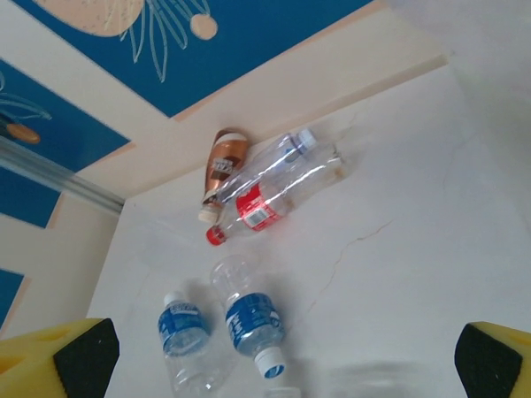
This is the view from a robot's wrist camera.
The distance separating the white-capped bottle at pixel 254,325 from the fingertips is 0.313 m.
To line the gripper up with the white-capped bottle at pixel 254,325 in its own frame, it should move 0.034 m left and 0.217 m down.
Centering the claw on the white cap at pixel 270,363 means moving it 0.015 m left and 0.243 m down.
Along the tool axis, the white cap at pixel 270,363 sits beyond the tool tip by 0.194 m.
